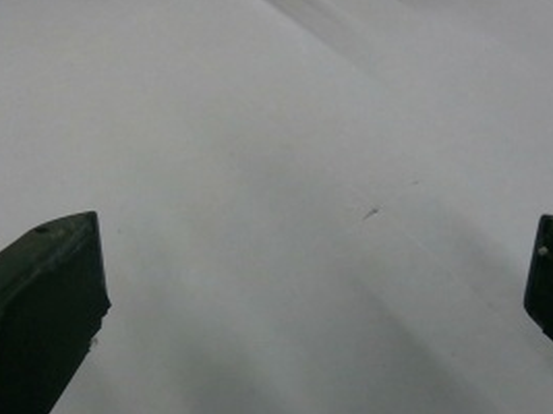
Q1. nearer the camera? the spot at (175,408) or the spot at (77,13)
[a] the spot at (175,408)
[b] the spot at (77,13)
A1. [a] the spot at (175,408)

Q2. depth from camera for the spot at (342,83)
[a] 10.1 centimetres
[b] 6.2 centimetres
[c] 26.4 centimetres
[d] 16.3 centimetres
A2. [d] 16.3 centimetres

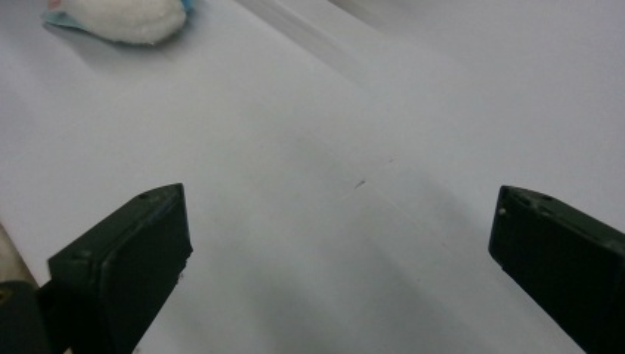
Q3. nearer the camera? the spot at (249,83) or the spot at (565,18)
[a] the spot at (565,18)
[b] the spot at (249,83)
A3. [b] the spot at (249,83)

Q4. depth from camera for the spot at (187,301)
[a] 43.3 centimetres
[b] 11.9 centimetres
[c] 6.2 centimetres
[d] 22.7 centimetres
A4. [b] 11.9 centimetres

